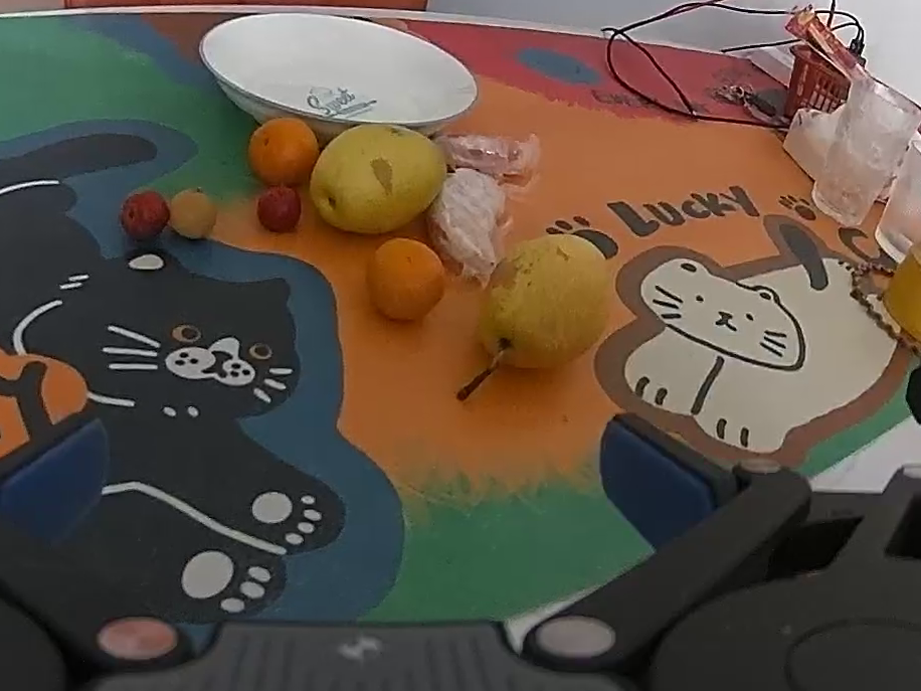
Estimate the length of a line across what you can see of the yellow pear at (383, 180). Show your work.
Actual size ≈ 7.3 cm
Edges: (310, 180), (442, 180)
Size in the image = 442 − 310 = 132 px
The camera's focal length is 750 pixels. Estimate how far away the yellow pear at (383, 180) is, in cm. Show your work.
Distance from the camera = focal length × actual size ÷ size in the image = 750 × 7.3 ÷ 132 = 41.5 cm
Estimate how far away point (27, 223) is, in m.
0.376
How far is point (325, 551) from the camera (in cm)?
25.4
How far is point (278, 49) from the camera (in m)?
0.574
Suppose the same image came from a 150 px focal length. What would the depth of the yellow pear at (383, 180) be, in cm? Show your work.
Distance from the camera = focal length × actual size ÷ size in the image = 150 × 7.3 ÷ 132 = 8.3 cm
